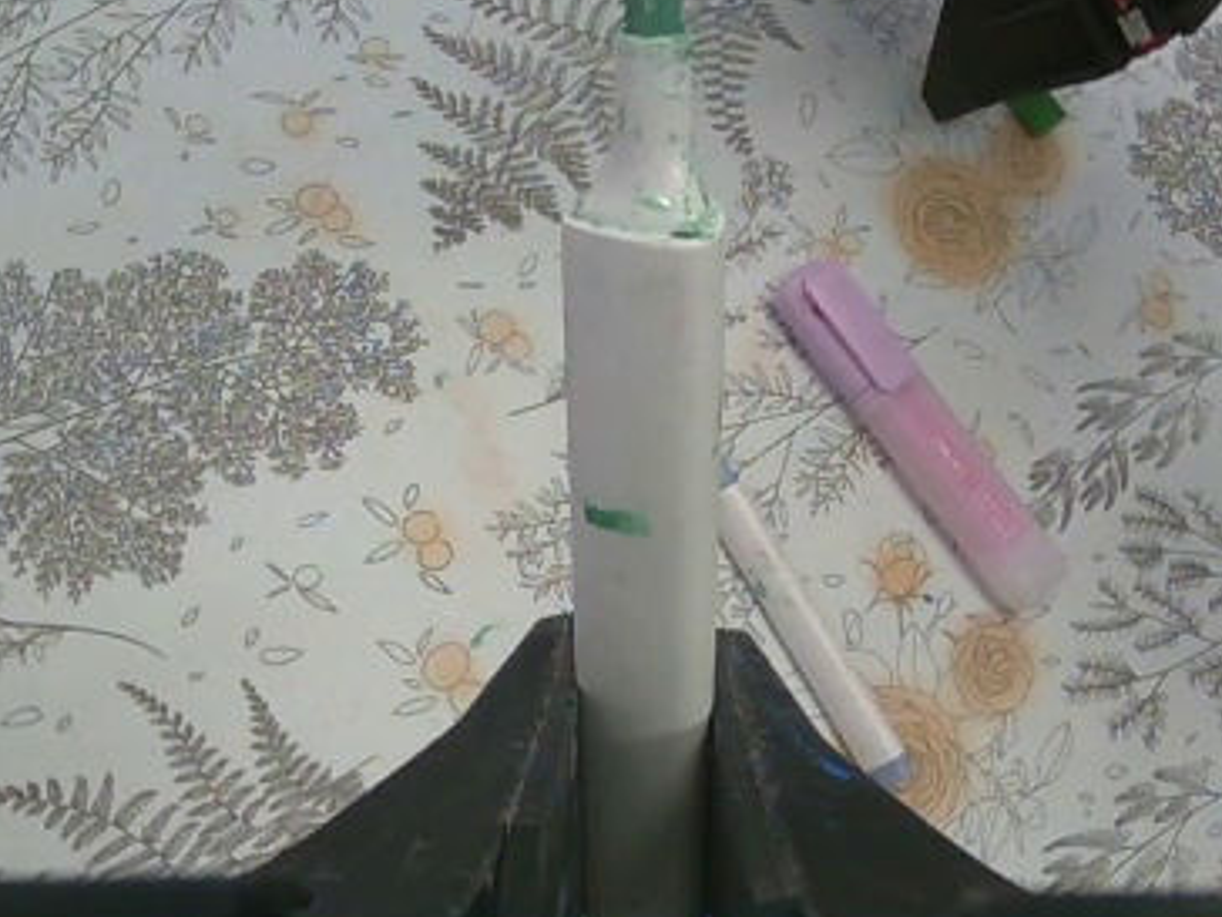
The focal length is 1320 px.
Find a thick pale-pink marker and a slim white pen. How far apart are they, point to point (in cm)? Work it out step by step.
Thick pale-pink marker: pixel (824, 307), depth ≈ 37.6 cm
Slim white pen: pixel (642, 233), depth ≈ 9.4 cm
Offset across the image ≈ 6.0 cm
Depth offset = 37.6 - 9.4 = 28.2 cm
Distance = sqrt(offset across the image^2 + depth offset^2) = sqrt(6.0^2 + 28.2^2) = 28.8 cm
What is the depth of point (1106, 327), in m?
0.425
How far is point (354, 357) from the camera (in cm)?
35.1
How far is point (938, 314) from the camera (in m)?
0.407
